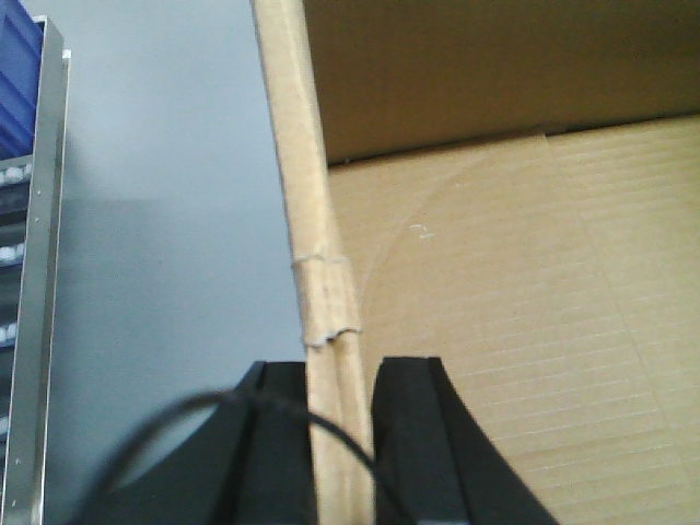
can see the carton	True.
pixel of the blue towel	Not in this picture.
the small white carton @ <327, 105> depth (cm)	Not found.
